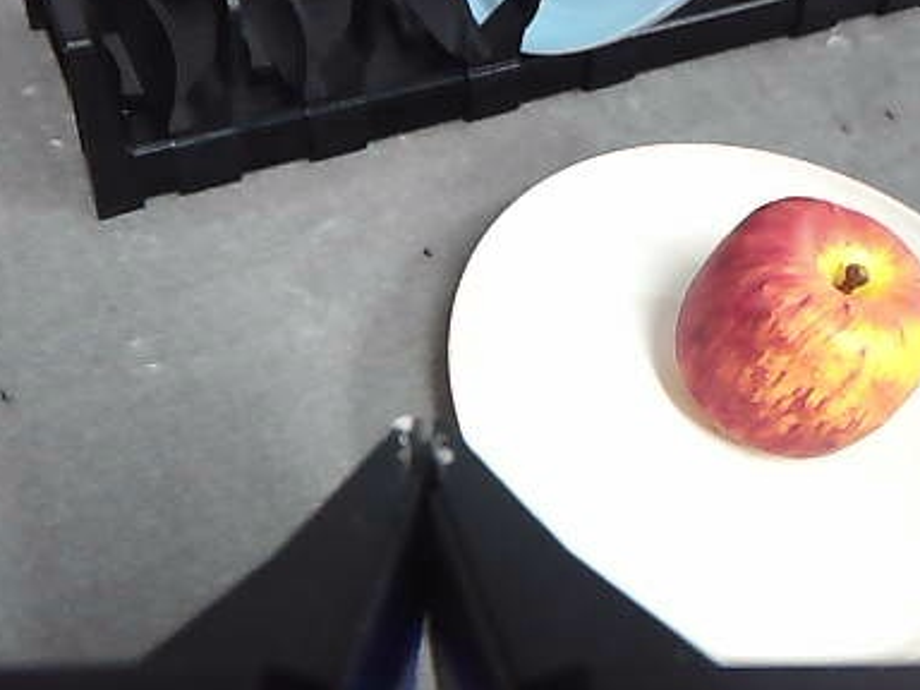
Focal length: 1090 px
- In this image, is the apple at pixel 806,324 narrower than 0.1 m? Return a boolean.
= True
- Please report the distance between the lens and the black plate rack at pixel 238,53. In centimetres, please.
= 37.3
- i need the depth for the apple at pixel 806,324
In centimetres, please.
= 30.7
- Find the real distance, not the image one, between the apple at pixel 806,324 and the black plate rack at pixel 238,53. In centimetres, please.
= 20.3
